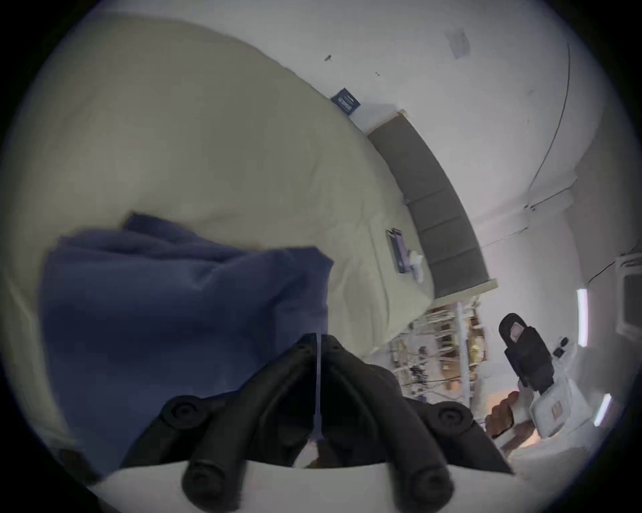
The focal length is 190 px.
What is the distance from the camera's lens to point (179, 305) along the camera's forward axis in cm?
11.0

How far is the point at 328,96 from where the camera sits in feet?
2.823

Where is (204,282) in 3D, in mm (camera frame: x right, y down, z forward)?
(-90, 19, 129)

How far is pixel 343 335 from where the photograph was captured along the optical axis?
0.273 meters

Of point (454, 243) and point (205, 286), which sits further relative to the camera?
point (454, 243)

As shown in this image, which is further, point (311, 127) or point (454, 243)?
point (454, 243)

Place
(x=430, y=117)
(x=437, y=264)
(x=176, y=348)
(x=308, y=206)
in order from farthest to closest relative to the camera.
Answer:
(x=430, y=117) > (x=437, y=264) > (x=308, y=206) > (x=176, y=348)

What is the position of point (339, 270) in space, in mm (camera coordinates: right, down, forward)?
(30, 21, 313)

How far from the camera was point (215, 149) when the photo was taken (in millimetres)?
185

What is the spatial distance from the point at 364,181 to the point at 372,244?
24.0 cm

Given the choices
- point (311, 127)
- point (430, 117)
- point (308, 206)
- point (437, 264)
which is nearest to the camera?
point (308, 206)

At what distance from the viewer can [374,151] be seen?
0.935 metres

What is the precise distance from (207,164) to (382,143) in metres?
1.164

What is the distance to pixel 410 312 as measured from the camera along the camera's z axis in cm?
53.9

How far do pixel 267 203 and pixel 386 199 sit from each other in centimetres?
58.0

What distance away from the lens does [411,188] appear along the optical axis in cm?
87.6

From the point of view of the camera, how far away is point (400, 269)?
56.0 cm

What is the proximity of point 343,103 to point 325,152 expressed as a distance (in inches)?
33.79

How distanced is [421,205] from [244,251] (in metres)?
0.914

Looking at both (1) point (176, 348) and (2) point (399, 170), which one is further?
(2) point (399, 170)

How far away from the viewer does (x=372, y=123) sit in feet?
3.557

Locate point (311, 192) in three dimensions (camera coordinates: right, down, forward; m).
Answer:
(-0.017, -0.114, 0.318)

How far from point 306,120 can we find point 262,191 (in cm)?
34.7
